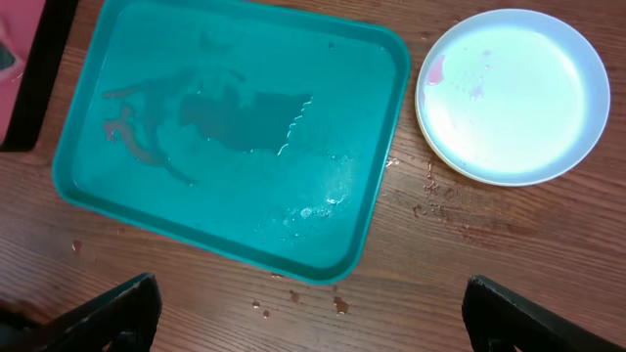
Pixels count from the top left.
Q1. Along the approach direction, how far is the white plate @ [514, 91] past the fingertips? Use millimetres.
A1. 280 mm forward.

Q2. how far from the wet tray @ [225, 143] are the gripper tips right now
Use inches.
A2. Close to 12.8 in.

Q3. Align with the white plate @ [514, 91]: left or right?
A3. Should be right.

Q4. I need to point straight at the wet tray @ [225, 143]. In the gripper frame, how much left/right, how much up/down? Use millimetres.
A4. The gripper should go 107 mm left and 57 mm down.

